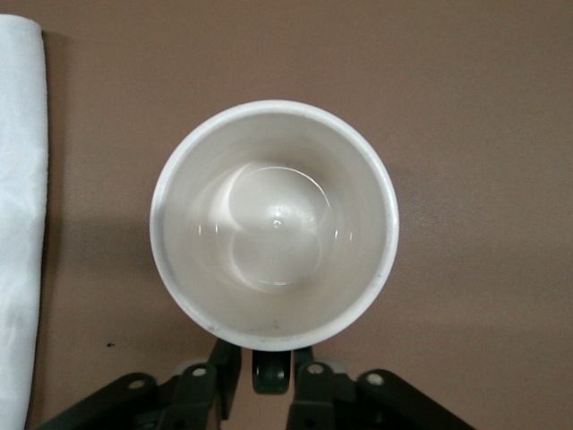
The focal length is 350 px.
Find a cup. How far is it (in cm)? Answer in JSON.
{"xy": [273, 224], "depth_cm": 19.7}
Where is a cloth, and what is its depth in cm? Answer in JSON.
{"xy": [22, 64], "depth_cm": 21.3}
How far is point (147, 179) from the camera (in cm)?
22.0
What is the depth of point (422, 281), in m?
0.218
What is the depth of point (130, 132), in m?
0.221
